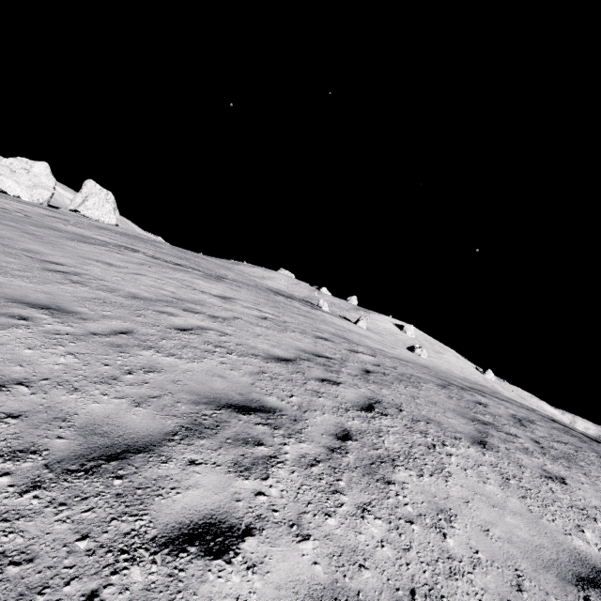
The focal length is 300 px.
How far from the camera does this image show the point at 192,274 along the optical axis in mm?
14555

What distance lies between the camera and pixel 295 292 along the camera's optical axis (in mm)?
79938

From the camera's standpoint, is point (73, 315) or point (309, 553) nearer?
point (309, 553)

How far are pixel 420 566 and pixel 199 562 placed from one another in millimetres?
1838

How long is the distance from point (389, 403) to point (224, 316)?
5153mm

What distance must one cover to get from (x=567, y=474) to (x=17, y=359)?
8.88m

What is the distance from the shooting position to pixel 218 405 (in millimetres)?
4012

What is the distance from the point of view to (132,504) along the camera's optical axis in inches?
90.2

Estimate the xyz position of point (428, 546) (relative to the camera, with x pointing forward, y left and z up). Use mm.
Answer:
(2789, -1190, -2279)

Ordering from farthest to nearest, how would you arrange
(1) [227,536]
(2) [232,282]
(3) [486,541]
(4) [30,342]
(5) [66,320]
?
(2) [232,282]
(5) [66,320]
(4) [30,342]
(3) [486,541]
(1) [227,536]

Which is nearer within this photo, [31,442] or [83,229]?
[31,442]

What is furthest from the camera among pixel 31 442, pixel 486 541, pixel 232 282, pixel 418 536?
pixel 232 282

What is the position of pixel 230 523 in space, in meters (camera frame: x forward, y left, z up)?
(2.39, 0.56, -1.77)

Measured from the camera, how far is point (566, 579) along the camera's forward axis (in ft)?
9.61

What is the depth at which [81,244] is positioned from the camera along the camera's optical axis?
496 inches

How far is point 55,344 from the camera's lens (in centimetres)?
420

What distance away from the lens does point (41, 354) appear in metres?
3.84

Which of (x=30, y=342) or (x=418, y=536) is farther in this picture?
(x=30, y=342)

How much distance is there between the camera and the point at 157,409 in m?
3.51

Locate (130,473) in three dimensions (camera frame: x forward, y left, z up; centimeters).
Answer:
(255, 144, -147)

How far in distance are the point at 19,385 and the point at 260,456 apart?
104 inches

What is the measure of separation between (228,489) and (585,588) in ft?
11.7

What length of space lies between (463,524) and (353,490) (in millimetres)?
1239
